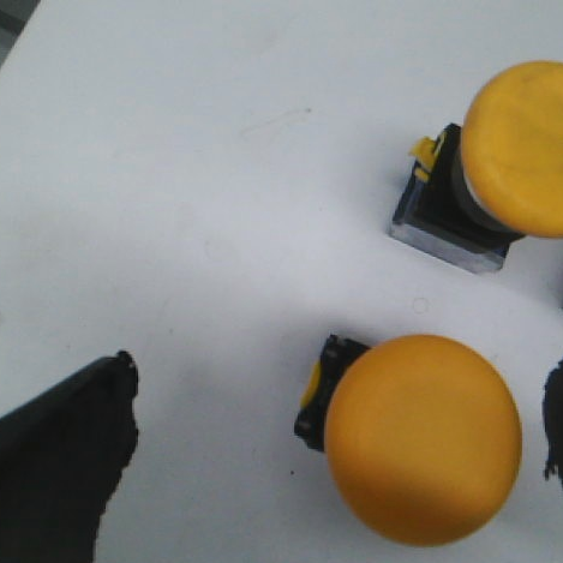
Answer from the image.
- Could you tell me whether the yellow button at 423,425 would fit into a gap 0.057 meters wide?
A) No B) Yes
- B)
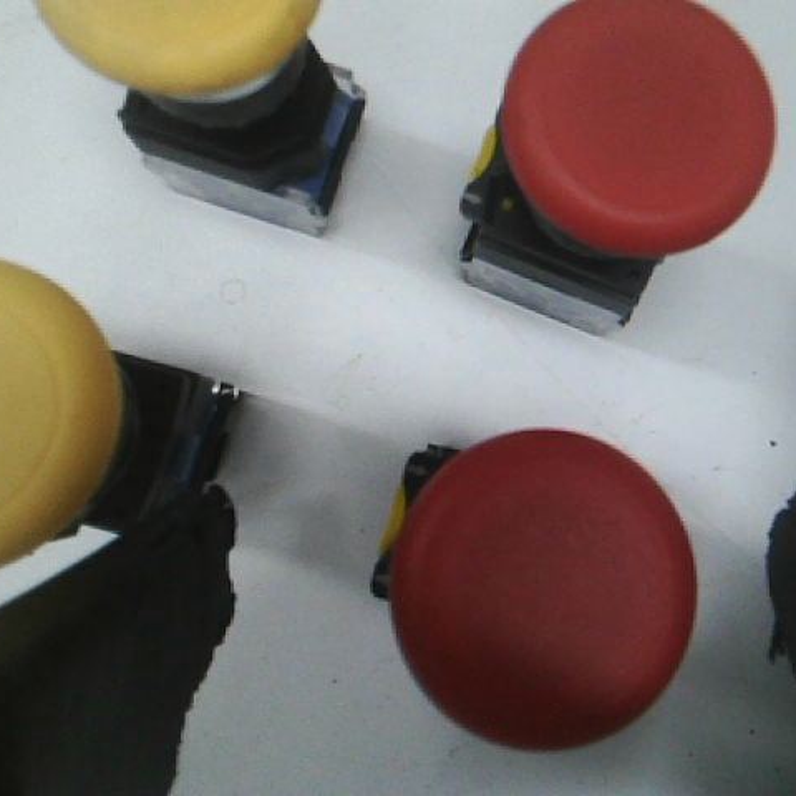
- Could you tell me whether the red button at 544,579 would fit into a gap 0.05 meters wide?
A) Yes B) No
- A)
